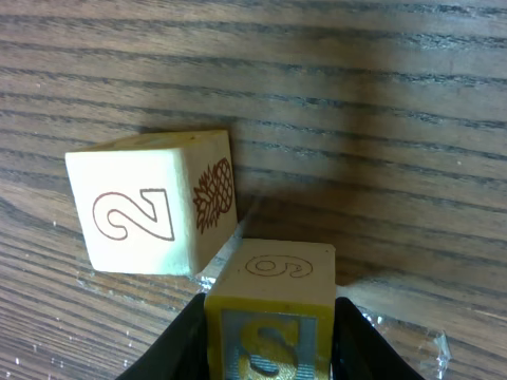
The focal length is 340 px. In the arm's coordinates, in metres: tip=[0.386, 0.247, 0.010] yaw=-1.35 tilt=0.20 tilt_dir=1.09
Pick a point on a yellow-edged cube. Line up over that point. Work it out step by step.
Yellow-edged cube: at (268, 306)
Spot straight below the gripper: (281, 314)
Gap right in the picture ~ 0.000 m
Gap up in the picture ~ 0.013 m
Picture right, in the arm's axes = (cos(yaw), sin(yaw)) = (cos(-1.35), sin(-1.35)) = (0.219, -0.976)
Picture up, in the arm's axes = (-sin(yaw), cos(yaw)) = (0.976, 0.219)
Move = gap right * picture right + gap up * picture up = 0.000 * (0.219, -0.976) + 0.013 * (0.976, 0.219) = (0.013, 0.003) m
New position = tip + move = (0.386, 0.247) + (0.013, 0.003) = (0.399, 0.250) m
Distance to move = sqrt(0.013**2 + 0.003**2) = 0.013 m
Lined up before the move (within 0.02 m)? 0.013 < 0.02, so yes
